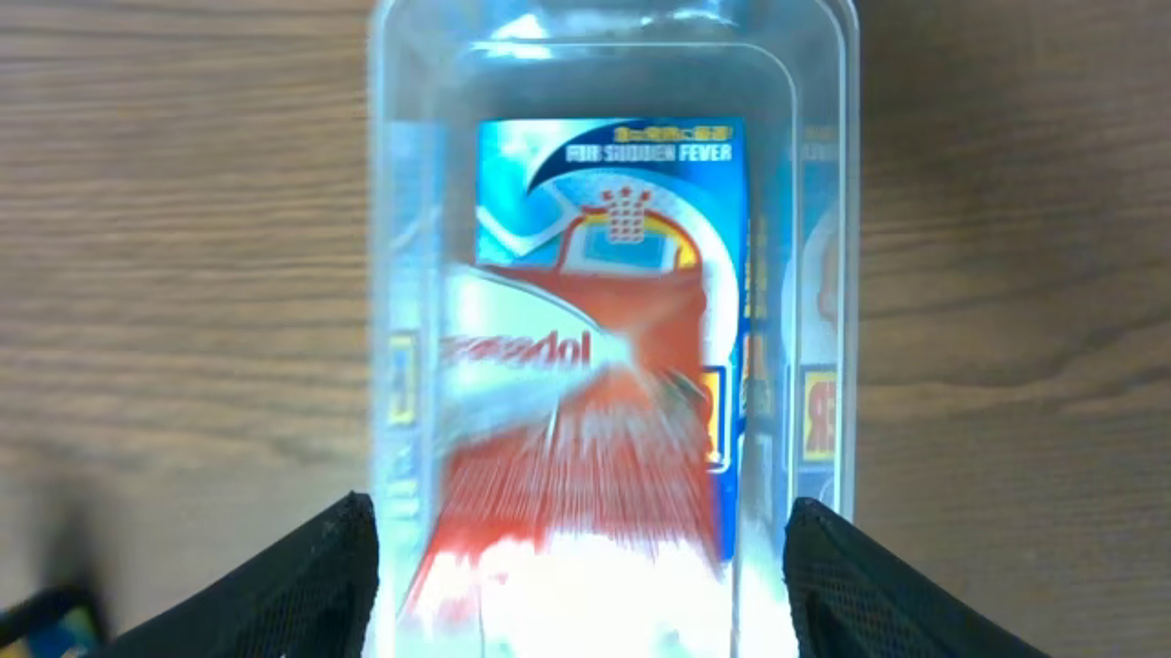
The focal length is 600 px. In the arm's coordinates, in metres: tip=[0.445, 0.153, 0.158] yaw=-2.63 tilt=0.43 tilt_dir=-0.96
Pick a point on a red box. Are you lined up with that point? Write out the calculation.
Red box: at (569, 459)
Spot straight below the gripper: (596, 419)
Error right in the picture ≈ -0.010 m
Error up in the picture ≈ -0.015 m
Picture right, in the arm's axes = (cos(yaw), sin(yaw)) = (cos(-2.63), sin(-2.63)) = (-0.872, -0.490)
Picture up, in the arm's axes = (-sin(yaw), cos(yaw)) = (0.490, -0.872)
Move = error right × picture right + error up × picture up = -0.010 × (-0.872, -0.490) + (-0.015) × (0.490, -0.872) = (0.001, 0.018) m
Goal = tip + move = (0.445, 0.153) + (0.001, 0.018) = (0.446, 0.171) m
Distance to move = √(0.001² + 0.018²) = 0.018 m
Lined up (within 0.02 m)? 0.018 < 0.02, so yes
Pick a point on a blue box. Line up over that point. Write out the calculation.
Blue box: at (613, 174)
Spot straight below the gripper: (596, 419)
Error right in the picture ≈ 0.005 m
Error up in the picture ≈ 0.091 m
Picture right, in the arm's axes = (cos(yaw), sin(yaw)) = (cos(-2.63), sin(-2.63)) = (-0.872, -0.490)
Picture up, in the arm's axes = (-sin(yaw), cos(yaw)) = (0.490, -0.872)
Move = error right × picture right + error up × picture up = 0.005 × (-0.872, -0.490) + 0.091 × (0.490, -0.872) = (0.040, -0.082) m
Goal = tip + move = (0.445, 0.153) + (0.040, -0.082) = (0.485, 0.071) m
Distance to move = √(0.040² + (-0.082)²) = 0.091 m
Lined up to begin with (within 0.02 m)? 0.091 ≥ 0.02, so no
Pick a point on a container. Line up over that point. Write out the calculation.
Container: at (815, 220)
Spot straight below the gripper: (596, 419)
Error right in the picture ≈ 0.093 m
Error up in the picture ≈ 0.081 m
Picture right, in the arm's axes = (cos(yaw), sin(yaw)) = (cos(-2.63), sin(-2.63)) = (-0.872, -0.490)
Picture up, in the arm's axes = (-sin(yaw), cos(yaw)) = (0.490, -0.872)
Move = error right × picture right + error up × picture up = 0.093 × (-0.872, -0.490) + 0.081 × (0.490, -0.872) = (-0.041, -0.116) m
Goal = tip + move = (0.445, 0.153) + (-0.041, -0.116) = (0.404, 0.037) m
Distance to move = √((-0.041)² + (-0.116)²) = 0.123 m
Lined up to begin with (within 0.02 m)? 0.123 ≥ 0.02, so no
